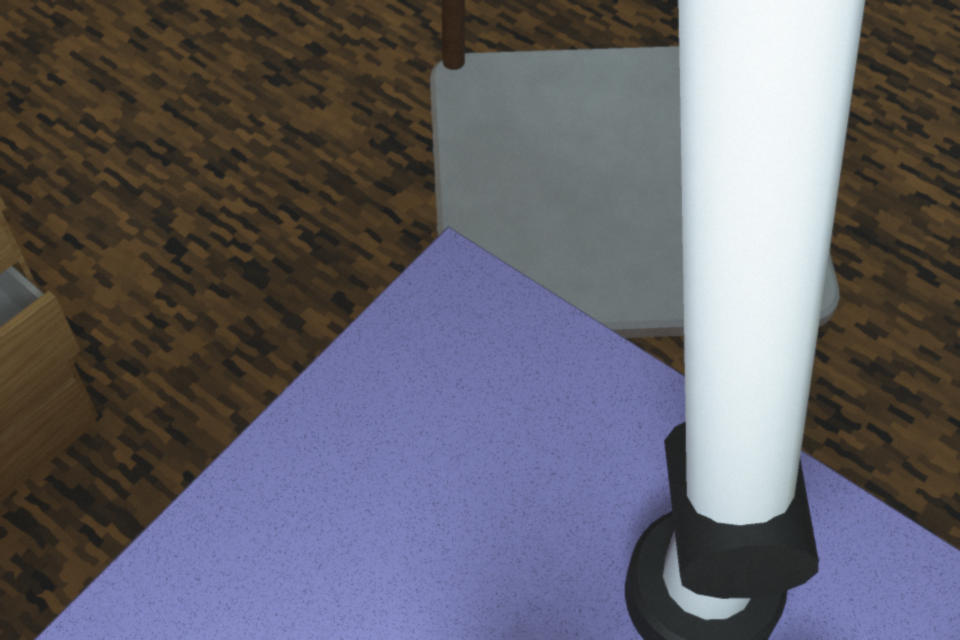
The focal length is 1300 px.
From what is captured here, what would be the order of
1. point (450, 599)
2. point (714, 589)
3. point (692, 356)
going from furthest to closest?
point (450, 599), point (714, 589), point (692, 356)

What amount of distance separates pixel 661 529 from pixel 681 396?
0.396ft

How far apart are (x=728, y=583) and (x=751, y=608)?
9.0 cm

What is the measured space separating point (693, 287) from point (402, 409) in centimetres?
39.8

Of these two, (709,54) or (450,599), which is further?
(450,599)

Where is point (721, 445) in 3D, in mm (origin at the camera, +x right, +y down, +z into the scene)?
(107, 56, 577)

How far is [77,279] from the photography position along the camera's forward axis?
6.519ft

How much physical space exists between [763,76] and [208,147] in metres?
1.85

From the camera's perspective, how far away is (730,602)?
2.391 ft

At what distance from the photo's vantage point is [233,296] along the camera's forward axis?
1.97 m

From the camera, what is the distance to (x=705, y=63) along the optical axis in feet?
1.27

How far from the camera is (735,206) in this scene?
43.3 centimetres

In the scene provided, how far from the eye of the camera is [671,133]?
1.56m

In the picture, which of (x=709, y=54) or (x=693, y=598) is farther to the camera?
(x=693, y=598)

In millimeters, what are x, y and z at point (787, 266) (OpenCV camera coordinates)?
(108, -19, 459)

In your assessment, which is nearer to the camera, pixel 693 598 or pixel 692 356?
pixel 692 356

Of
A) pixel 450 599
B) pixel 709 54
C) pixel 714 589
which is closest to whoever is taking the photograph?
pixel 709 54

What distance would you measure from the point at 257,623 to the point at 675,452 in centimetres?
27.8

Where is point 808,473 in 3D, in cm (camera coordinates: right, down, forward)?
(21.2, 9.9, 84.1)

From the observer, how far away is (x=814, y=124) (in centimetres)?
40.0

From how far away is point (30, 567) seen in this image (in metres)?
1.73

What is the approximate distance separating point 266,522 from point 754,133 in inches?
19.89

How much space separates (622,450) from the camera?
84.8cm
